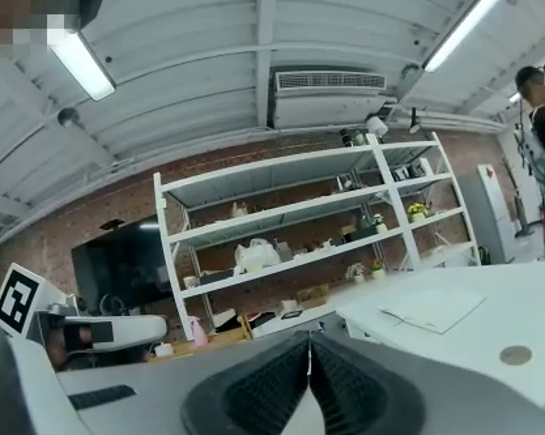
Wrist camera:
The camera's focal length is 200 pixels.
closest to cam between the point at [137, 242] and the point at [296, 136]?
The point at [137, 242]

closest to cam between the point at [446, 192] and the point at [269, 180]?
The point at [269, 180]

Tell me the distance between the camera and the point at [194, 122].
About 2.35 m

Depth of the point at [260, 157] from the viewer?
About 2.42 m

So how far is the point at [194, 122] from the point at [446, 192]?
About 3.77 m

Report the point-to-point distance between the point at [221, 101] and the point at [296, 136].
About 1.00 m

